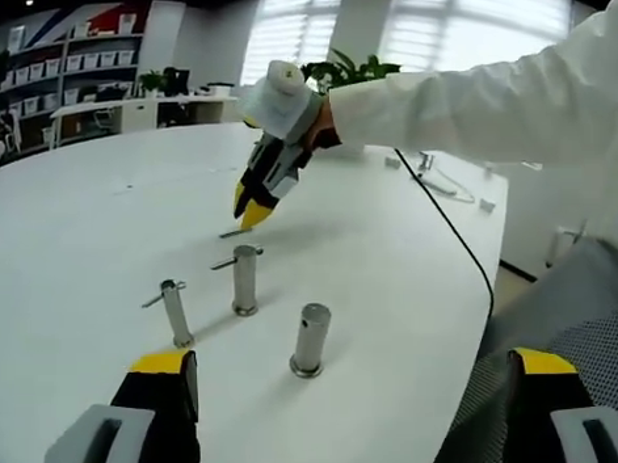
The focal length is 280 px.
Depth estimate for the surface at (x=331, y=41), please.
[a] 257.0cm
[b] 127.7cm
[a] 257.0cm
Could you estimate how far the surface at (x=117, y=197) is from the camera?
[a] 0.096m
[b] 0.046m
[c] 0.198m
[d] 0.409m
[d] 0.409m
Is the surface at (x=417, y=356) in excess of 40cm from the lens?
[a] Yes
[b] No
[b] No
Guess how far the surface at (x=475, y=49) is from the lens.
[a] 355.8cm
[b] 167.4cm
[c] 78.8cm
[b] 167.4cm
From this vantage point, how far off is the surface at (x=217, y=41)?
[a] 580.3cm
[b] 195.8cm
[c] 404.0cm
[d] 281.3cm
[c] 404.0cm
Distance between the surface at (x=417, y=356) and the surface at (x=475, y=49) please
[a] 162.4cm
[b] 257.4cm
[b] 257.4cm
